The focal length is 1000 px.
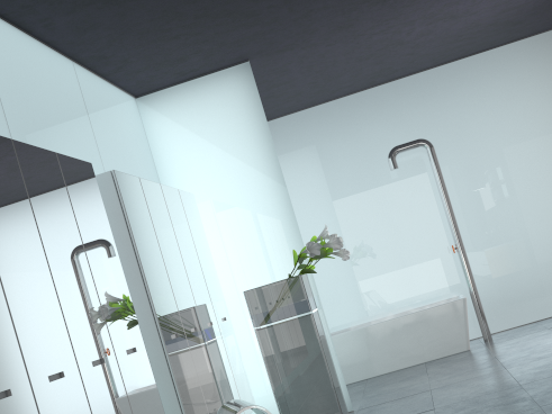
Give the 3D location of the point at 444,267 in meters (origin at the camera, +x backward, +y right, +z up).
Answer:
(-13.84, 2.34, -0.84)

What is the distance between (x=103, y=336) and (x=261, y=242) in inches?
180

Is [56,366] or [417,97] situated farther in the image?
[417,97]

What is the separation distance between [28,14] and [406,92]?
25.4ft

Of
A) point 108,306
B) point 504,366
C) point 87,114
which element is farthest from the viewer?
point 504,366

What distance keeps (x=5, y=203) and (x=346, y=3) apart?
524 cm

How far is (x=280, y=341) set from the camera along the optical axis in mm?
9444

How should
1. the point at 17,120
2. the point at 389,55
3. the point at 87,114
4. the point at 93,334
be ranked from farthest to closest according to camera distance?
1. the point at 389,55
2. the point at 87,114
3. the point at 17,120
4. the point at 93,334

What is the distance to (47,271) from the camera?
5.26 m

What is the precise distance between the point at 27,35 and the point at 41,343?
3.41 meters

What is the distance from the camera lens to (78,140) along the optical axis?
26.3ft

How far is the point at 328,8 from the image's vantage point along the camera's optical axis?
30.9 ft

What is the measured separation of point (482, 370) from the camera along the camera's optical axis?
10.3 m

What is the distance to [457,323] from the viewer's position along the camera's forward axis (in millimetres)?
12620

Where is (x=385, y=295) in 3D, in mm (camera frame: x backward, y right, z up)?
(-13924, 1528, -1239)

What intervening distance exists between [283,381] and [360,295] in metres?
4.70

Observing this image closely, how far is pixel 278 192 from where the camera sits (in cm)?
1032

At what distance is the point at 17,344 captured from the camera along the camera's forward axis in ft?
15.0

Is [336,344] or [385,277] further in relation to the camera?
[385,277]

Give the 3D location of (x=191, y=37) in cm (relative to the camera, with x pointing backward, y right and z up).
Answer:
(-901, -75, 151)

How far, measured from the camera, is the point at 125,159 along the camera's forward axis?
9337 mm

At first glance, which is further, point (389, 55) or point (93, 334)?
point (389, 55)

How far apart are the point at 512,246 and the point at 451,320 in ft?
5.74
